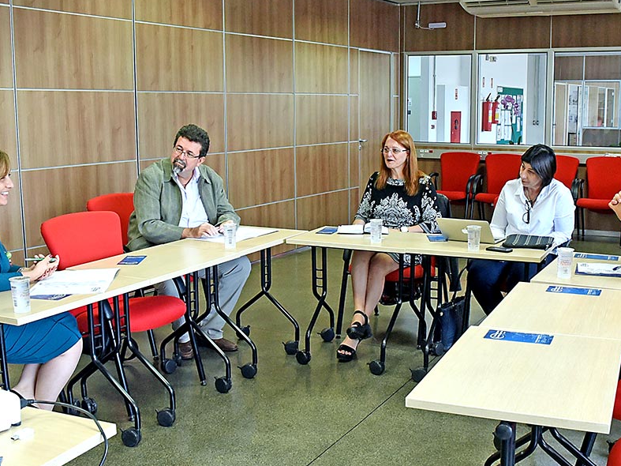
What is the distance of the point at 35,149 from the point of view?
18.4 ft

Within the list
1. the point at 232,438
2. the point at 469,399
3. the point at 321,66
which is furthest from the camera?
the point at 321,66

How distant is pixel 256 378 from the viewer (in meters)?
4.54

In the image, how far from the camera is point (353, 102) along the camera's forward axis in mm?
9464

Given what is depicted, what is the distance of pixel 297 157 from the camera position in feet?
27.9

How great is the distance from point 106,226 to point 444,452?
223 centimetres

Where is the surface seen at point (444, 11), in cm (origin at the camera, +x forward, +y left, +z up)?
(1011, -176, 290)

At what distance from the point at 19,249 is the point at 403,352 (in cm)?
278

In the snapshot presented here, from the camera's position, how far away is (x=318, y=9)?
8.57 metres

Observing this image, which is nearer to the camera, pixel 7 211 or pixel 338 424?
pixel 338 424

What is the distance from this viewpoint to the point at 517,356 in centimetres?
250

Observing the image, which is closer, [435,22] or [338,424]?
[338,424]

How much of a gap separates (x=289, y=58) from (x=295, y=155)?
1.04 metres

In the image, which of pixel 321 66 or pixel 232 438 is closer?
pixel 232 438

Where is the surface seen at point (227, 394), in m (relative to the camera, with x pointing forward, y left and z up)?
(4.31, 0.46, -0.89)

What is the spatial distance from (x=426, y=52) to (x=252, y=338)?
617 centimetres

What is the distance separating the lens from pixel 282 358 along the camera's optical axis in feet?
16.1

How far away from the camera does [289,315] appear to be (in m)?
4.93

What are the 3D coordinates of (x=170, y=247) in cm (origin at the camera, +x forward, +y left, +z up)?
(445, 80, -8)

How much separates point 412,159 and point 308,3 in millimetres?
3823

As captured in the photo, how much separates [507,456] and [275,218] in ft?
19.9

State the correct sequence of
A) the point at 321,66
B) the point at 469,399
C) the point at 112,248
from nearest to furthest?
1. the point at 469,399
2. the point at 112,248
3. the point at 321,66

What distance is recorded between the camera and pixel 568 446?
2890 millimetres
